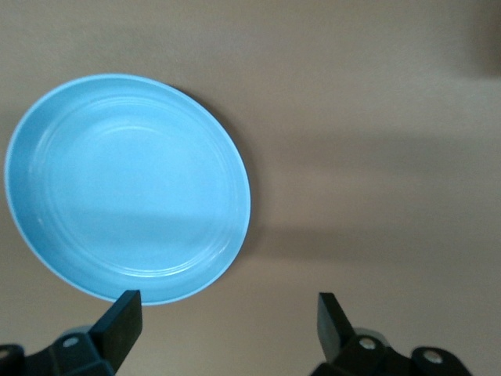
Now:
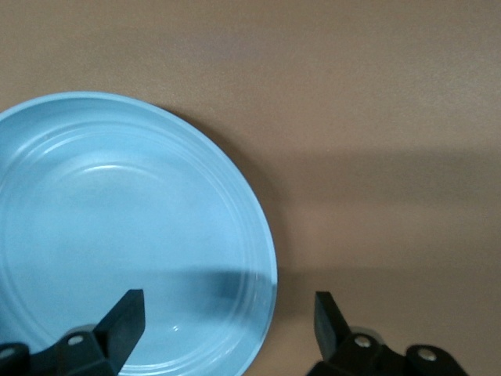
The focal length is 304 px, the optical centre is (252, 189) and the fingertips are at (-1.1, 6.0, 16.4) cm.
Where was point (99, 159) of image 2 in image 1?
[127, 121]
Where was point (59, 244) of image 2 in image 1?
[93, 181]
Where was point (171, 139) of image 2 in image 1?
[183, 111]
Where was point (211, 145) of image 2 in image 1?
[211, 118]
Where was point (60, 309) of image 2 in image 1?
[91, 228]
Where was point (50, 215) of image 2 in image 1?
[87, 159]
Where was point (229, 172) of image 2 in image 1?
[224, 139]
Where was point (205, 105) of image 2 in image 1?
[208, 88]
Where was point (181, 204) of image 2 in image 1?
[186, 158]
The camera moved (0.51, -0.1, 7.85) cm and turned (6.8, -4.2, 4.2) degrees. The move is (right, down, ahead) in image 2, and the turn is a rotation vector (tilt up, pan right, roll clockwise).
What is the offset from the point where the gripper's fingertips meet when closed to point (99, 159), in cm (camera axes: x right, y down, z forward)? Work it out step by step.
Same point in image 1: (127, 121)
Lens distortion: small
With the camera's turn undone = (127, 121) rotated by (-6.8, 4.2, -4.2) degrees = (151, 167)
Shift in x = 151 - 99 = 52 px
Pixels from centre = 151 - 252 = -101 px
Depth = (focal length * move right - pixels from centre * move ahead) / shift = (304 * 0.51 - (-101) * 7.85) / 52 = (155.04 - (-792.85)) / 52 = 947.89 / 52 = 18.2 cm
Right of the camera = (x - centre x) * depth / focal length = (99 - 252) * 18.2 / 304 = -9.2 cm
Down from the camera = (y - centre y) * depth / focal length = (159 - 189) * 18.2 / 304 = -1.8 cm
From the fingertips = (right, down, depth) - fingertips = (-9.2, -1.8, 18.2) - (-1.1, 6.0, 16.4) = (-8.1, -7.8, 1.8) cm
Is that point where the fingertips would close? no
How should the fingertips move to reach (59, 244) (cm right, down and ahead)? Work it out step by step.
Same point in image 1: (93, 181)
Lens distortion: small
With the camera's turn undone = (93, 181) rotated by (-6.8, 4.2, -4.2) degrees = (121, 227)
Shift in x = 121 - 59 = 62 px
Pixels from centre = 121 - 252 = -131 px
Depth = (focal length * move right - pixels from centre * move ahead) / shift = (304 * 0.51 - (-131) * 7.85) / 62 = (155.04 - (-1028.35)) / 62 = 1183.39 / 62 = 19.1 cm
Right of the camera: about -12.3 cm
Down from the camera: about 3.5 cm
From the fingertips = (right, down, depth) - fingertips = (-12.3, 3.5, 19.1) - (-1.1, 6.0, 16.4) = (-11.2, -2.5, 2.7) cm
Is that point where the fingertips would close? no
